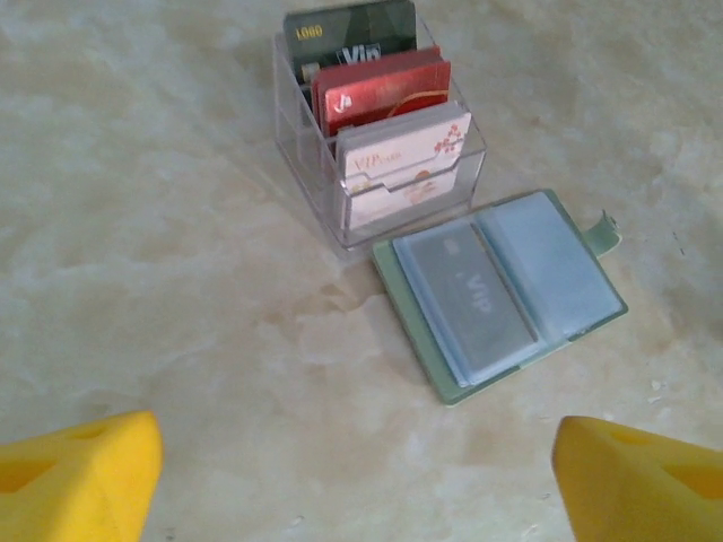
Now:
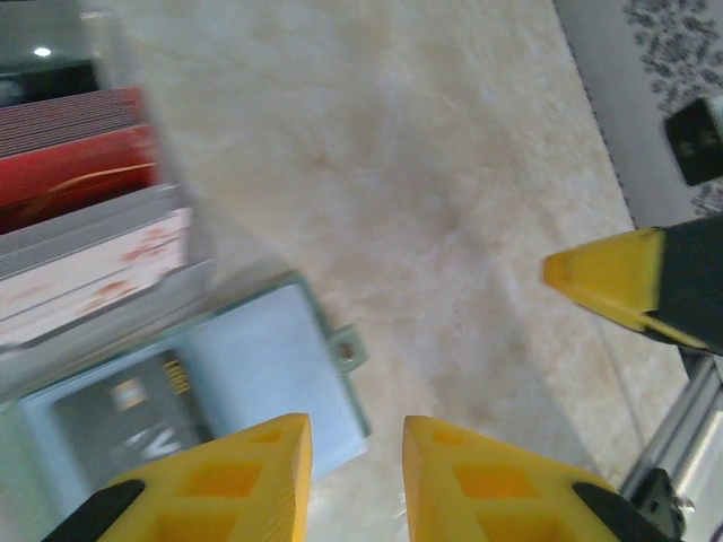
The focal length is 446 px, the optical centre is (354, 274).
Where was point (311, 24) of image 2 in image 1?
[512, 37]
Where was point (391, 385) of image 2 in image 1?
[624, 288]
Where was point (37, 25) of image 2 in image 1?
[393, 17]
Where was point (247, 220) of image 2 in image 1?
[489, 159]
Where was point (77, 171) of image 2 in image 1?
[412, 90]
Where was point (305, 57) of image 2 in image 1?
[511, 57]
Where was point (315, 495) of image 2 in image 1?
[572, 361]
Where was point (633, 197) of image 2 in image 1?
out of view
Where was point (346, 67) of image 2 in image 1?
[542, 61]
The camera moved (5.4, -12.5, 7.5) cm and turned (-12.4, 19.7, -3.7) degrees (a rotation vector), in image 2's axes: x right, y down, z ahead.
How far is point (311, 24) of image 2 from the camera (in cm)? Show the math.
Same point in image 1: (512, 37)
Lens distortion: small
Without the rotation = (512, 37) rotated by (12.4, -19.7, 3.7) degrees = (382, -75)
Disparity in y = -75 - 24 = -99 px
Pixels from centre = -75 - 274 = -349 px
Depth = (focal length * move down - pixels from centre * move ahead) / disparity = (446 * (-12.5) - (-349) * 7.5) / (-99) = (-5575 - (-2617.5)) / (-99) = -2957.5 / (-99) = 29.9 cm
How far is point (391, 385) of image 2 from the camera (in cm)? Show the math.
Same point in image 1: (624, 288)
Lens distortion: small
Without the rotation = (624, 288) rotated by (12.4, -19.7, 3.7) degrees = (448, 205)
Disparity in y = 205 - 385 = -180 px
Pixels from centre = 205 - 274 = -69 px
Depth = (focal length * move down - pixels from centre * move ahead) / disparity = (446 * (-12.5) - (-69) * 7.5) / (-180) = (-5575 - (-517.5)) / (-180) = -5057.5 / (-180) = 28.1 cm
